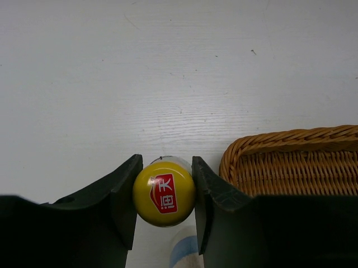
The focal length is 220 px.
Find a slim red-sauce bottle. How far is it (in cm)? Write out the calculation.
Position in the image: (164, 192)
Edges: (132, 191), (195, 191)
Size in the image = 195 - 132 = 63 px
Real size: about 3.2 cm
Depth = focal length * real size / size in the image = 220 * 3.2 / 63 = 11.2 cm
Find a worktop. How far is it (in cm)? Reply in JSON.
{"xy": [168, 67], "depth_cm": 32.1}
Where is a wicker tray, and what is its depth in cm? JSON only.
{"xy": [291, 139], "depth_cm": 24.2}
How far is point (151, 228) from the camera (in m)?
0.29
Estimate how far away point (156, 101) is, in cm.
31.3
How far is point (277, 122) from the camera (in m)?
0.30
